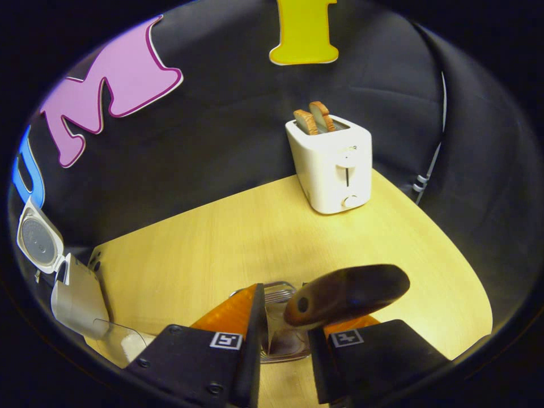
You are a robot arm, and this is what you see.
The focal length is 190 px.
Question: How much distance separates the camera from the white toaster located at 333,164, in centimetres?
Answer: 26.5 cm.

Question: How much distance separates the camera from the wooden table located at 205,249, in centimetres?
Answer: 37.2 cm.

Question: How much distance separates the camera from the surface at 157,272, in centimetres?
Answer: 34.8 cm.

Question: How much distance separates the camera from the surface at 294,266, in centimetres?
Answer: 28.7 cm.

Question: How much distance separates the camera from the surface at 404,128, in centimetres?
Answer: 37.0 cm.

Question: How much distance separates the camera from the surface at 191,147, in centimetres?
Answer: 35.4 cm.

